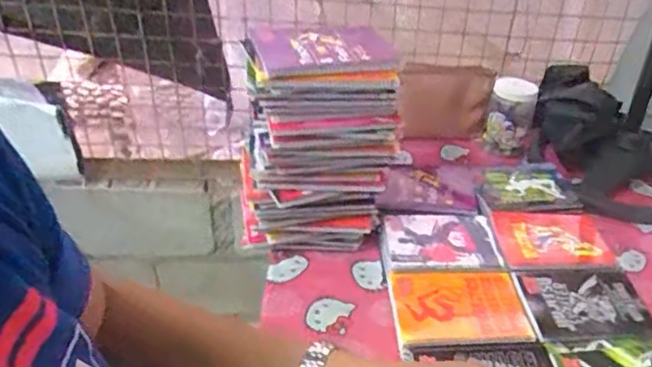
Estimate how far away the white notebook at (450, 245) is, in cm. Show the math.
Opposite edges: (381, 243), (495, 242)
True size: about 19.9 cm
Apparent size = sqrt((495 - 381)^2 + (243 - 242)^2) = 114 px
Focal length: about 600 px
Depth = focal length * true size / apparent size = 600 * 19.9 / 114 = 104.7 cm
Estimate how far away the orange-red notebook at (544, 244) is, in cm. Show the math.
Opposite edges: (488, 215), (617, 265)
True size: about 25.2 cm
Apparent size = sqrt((617 - 488)^2 + (265 - 215)^2) = 138 px
Depth = focal length * true size / apparent size = 600 * 25.2 / 138 = 109.6 cm
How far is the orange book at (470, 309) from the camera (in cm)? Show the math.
Opposite edges: (392, 311), (522, 305)
True size: about 20.3 cm
Apparent size = sqrt((522 - 392)^2 + (311 - 305)^2) = 130 px
Depth = focal length * true size / apparent size = 600 * 20.3 / 130 = 93.7 cm
